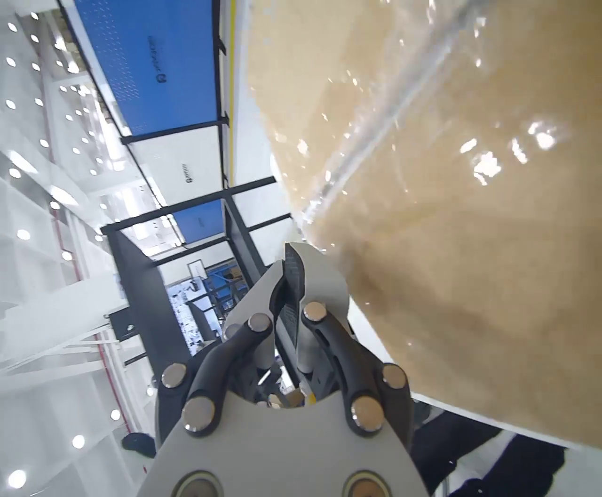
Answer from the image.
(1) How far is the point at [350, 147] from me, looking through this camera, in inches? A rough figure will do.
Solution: 12 in
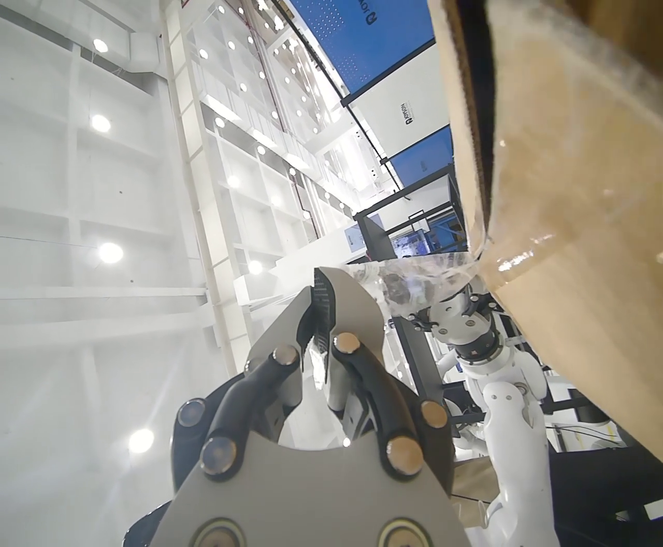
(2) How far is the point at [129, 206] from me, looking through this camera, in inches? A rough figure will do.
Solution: 143 in
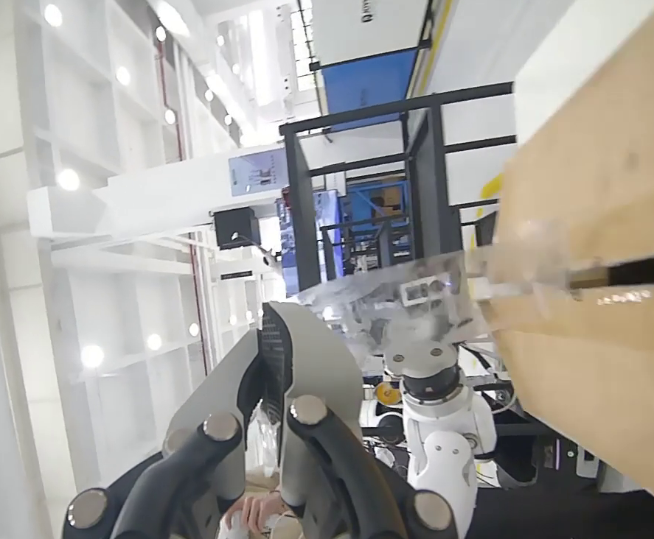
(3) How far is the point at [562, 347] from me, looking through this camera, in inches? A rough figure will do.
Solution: 11 in
